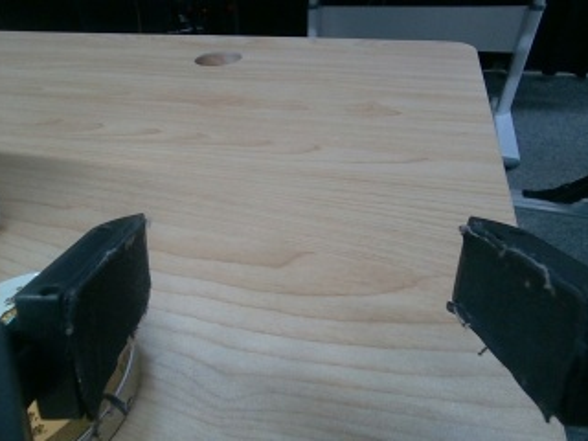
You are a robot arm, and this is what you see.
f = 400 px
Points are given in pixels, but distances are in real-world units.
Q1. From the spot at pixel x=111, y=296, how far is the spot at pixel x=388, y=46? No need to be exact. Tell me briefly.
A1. Approximately 43 cm.

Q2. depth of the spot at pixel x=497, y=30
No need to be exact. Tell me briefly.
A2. 143 cm or so.

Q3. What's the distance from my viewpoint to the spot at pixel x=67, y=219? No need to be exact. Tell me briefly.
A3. 21 cm.

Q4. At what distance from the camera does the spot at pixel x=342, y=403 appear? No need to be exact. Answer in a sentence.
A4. It's roughly 13 cm from the lens.

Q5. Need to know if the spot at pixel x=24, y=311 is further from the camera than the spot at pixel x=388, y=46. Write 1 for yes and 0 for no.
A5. 0

